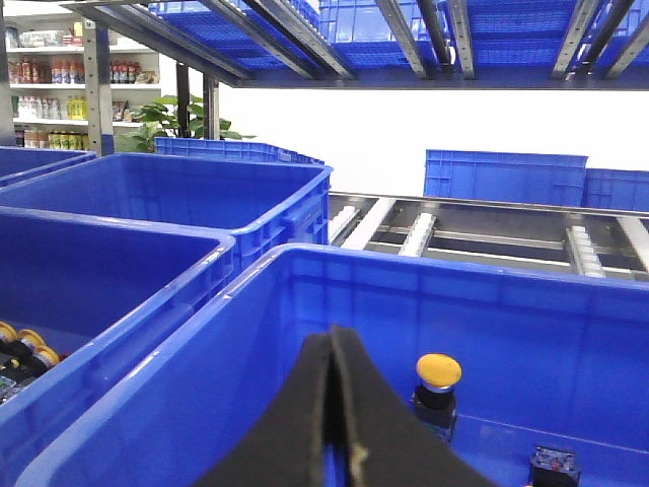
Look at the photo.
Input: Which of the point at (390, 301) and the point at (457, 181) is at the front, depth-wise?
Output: The point at (390, 301)
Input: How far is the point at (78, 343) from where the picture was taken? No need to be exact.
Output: Around 61 cm
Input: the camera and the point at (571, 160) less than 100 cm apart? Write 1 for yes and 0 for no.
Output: 0
